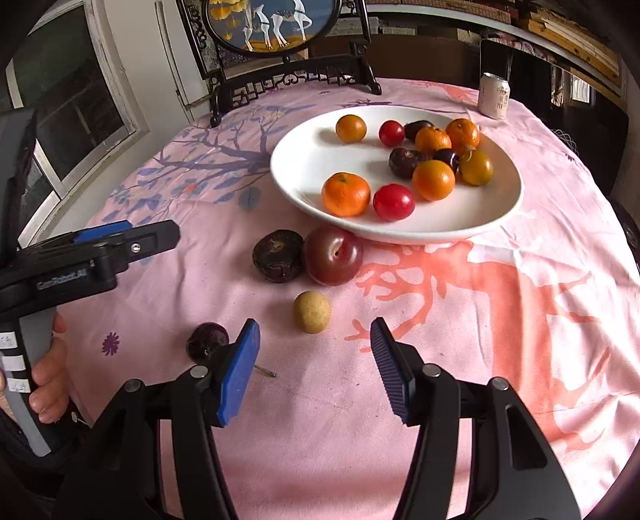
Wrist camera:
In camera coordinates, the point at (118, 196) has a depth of 35.3 cm.
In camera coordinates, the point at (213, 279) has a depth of 19.2 cm.
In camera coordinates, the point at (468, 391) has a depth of 6.7 cm.
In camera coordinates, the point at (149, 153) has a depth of 102.6 cm.
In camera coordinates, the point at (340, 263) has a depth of 15.0 cm.
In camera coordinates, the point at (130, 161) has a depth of 92.6 cm.
